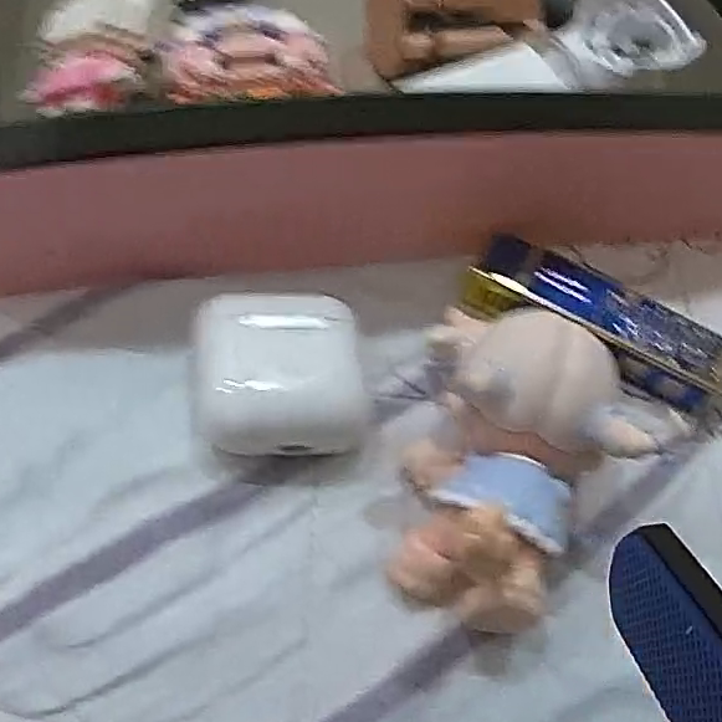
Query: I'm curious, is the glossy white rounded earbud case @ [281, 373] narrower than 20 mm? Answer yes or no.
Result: no
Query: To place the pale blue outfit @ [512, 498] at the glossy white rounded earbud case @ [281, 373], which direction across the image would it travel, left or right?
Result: left
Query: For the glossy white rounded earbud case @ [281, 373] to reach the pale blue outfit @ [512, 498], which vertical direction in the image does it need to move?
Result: down
